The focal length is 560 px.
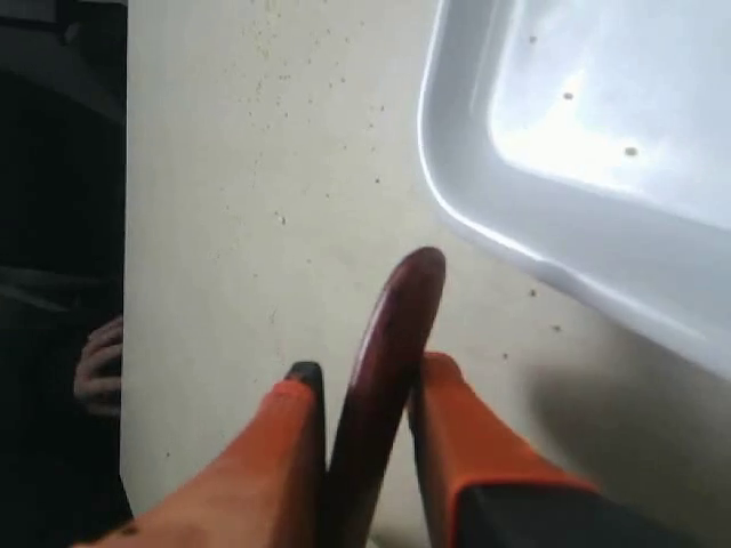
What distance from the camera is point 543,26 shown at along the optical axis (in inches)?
4.90

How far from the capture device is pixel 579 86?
0.117 meters

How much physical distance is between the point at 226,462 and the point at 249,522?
16mm

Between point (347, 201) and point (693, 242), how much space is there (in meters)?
0.122

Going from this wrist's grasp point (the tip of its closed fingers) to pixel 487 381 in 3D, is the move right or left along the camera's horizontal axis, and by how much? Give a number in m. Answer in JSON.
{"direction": "right", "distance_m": 0.030}

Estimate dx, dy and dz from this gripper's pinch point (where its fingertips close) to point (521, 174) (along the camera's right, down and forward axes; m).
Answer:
(0.035, -0.051, 0.010)

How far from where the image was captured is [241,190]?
0.292 meters

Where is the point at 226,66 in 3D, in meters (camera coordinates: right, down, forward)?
(-0.074, -0.099, 0.305)

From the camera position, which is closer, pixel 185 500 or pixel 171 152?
pixel 185 500

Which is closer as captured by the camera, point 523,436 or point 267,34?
point 523,436

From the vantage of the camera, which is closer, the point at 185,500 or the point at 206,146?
the point at 185,500

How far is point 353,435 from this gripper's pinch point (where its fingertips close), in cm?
1.8

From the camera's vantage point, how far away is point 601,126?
113 mm

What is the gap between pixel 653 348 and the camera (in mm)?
107

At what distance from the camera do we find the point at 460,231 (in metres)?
0.138

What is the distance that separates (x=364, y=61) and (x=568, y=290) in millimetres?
111

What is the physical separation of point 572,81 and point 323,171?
0.373 feet

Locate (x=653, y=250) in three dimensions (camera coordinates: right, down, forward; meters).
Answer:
(0.052, 0.000, 0.102)

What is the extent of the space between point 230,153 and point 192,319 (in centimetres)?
12.9

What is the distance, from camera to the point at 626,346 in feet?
0.366

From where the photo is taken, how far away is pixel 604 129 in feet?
0.370

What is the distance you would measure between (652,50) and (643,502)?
8.5 centimetres

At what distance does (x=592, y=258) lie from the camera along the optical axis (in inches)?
4.30

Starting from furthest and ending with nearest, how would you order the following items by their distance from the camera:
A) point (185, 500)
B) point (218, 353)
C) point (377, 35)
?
point (218, 353)
point (377, 35)
point (185, 500)

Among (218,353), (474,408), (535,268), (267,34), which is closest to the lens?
(474,408)

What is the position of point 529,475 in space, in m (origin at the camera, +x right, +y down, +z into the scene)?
(0.021, 0.029, 0.074)

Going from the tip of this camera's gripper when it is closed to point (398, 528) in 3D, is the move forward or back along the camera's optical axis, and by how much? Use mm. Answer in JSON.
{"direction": "forward", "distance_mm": 59}
